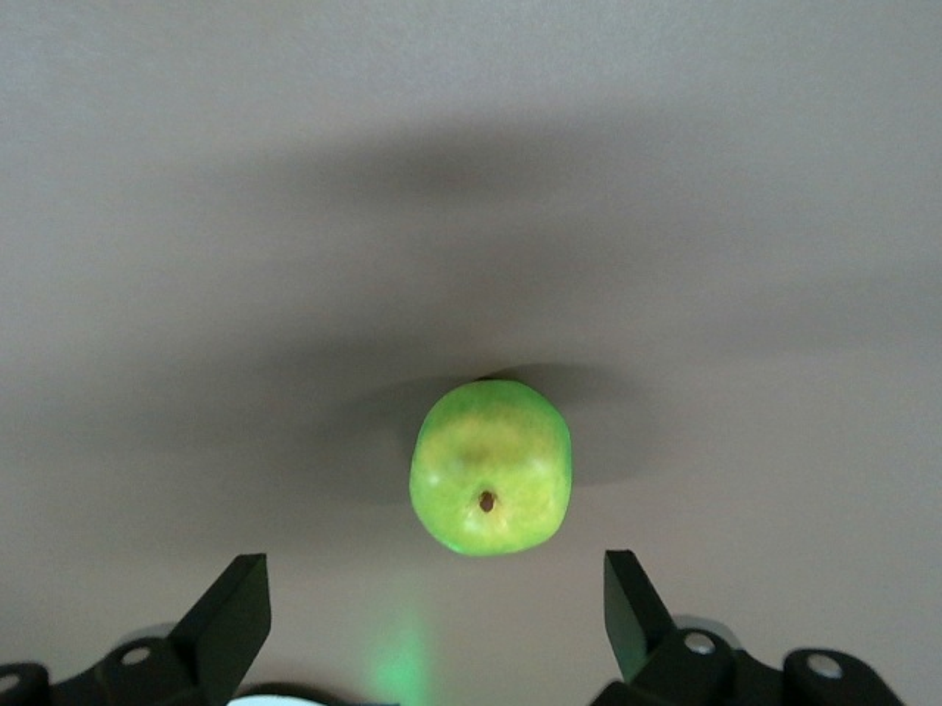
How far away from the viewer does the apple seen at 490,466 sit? 0.251 meters
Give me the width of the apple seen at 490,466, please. 0.075 meters
